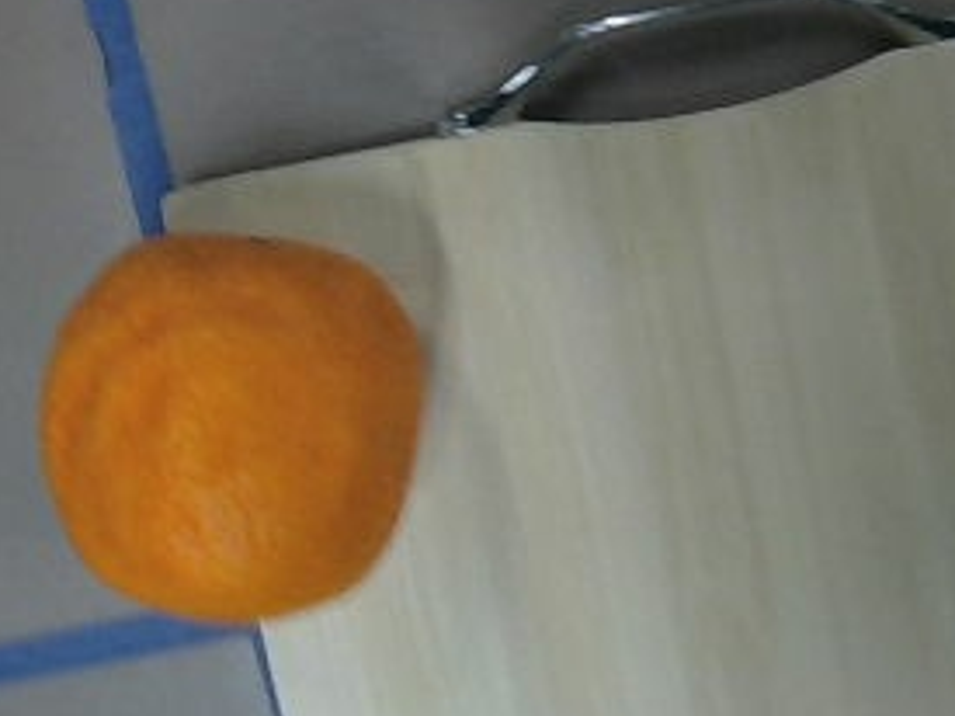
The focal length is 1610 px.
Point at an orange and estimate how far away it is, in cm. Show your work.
Location: (237, 380)
Edge pixels: (232, 238), (232, 620)
Apparent size = 620 - 238 = 382 px
True size ≈ 7.0 cm
Distance from the camera = focal length * true size / apparent size = 1610 * 7.0 / 382 = 29.5 cm
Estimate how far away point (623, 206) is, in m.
0.343
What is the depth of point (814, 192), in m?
0.340
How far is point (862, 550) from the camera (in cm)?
35.0
